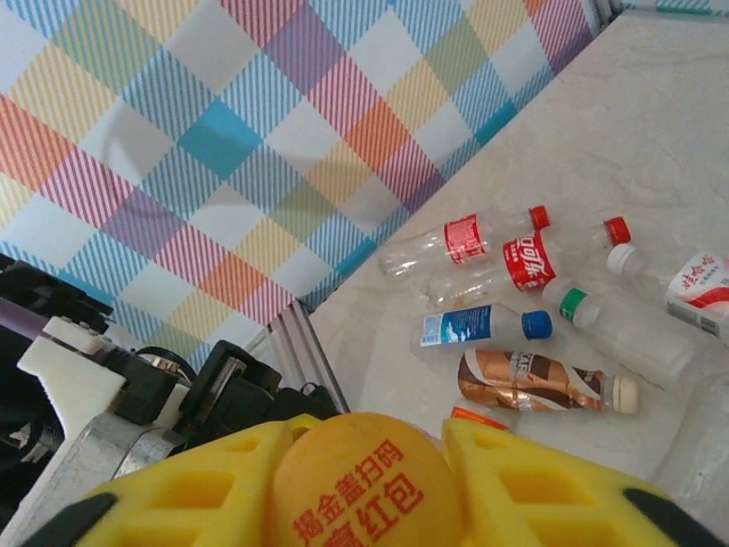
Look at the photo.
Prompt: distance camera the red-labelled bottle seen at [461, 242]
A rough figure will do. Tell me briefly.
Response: 59 cm or so.

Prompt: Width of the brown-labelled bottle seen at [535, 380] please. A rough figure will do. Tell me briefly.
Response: Around 5 cm across.

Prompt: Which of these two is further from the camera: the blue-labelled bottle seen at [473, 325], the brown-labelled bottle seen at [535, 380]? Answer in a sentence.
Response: The blue-labelled bottle is the farther one.

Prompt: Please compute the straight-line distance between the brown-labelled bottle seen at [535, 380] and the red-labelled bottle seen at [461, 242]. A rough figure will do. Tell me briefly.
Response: roughly 21 cm

